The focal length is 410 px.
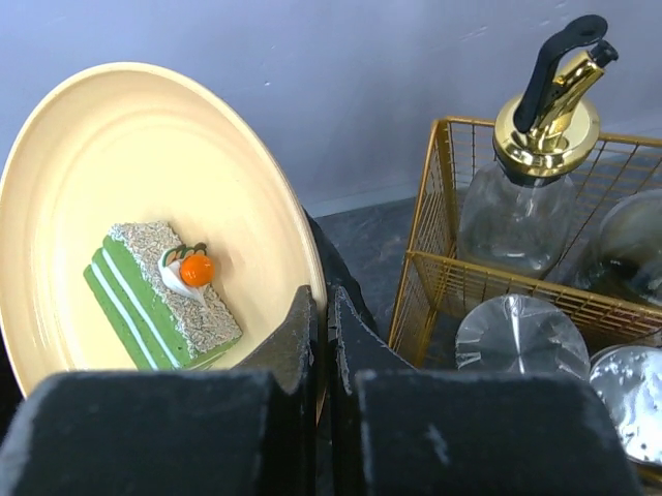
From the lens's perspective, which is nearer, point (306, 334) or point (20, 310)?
point (306, 334)

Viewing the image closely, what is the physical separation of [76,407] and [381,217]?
1.549 ft

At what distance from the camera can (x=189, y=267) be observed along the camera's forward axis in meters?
0.16

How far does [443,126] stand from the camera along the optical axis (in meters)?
0.24

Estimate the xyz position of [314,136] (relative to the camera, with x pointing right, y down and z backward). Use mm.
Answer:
(-15, -114, -413)

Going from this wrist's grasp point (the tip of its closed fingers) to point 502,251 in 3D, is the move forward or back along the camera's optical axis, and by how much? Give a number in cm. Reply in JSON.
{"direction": "forward", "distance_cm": 7.2}

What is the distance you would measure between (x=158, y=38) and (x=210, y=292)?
0.749 feet

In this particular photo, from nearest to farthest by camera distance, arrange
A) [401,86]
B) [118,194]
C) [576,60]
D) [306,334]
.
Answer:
[306,334]
[576,60]
[118,194]
[401,86]

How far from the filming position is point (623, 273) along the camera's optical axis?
209 mm

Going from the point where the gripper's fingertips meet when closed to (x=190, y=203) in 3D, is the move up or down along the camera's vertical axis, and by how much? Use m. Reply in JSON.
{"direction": "up", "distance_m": 0.038}

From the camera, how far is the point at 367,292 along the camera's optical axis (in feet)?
1.51

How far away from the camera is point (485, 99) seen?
1.239 ft

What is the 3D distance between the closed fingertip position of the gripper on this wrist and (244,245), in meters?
0.04

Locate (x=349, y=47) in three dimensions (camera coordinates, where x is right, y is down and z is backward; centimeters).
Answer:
(1.6, -15.8, -31.5)

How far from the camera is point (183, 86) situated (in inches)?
5.60

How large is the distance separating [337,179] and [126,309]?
355mm

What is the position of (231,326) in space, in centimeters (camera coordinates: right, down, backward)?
(-4.1, 3.2, -16.9)

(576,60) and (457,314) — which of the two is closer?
(576,60)

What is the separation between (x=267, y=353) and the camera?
0.289 feet

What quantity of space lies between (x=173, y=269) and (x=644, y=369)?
23.4cm

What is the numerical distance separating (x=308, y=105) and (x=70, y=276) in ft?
0.81

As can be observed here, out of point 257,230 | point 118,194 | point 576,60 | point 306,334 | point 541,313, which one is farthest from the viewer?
point 541,313

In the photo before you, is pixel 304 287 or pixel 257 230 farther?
pixel 257 230

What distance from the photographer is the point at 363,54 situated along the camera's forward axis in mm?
323

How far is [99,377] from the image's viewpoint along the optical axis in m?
0.03

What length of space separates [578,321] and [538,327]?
1.77 inches

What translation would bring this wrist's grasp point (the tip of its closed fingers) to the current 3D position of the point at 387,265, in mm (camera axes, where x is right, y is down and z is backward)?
(69, 1, -317)
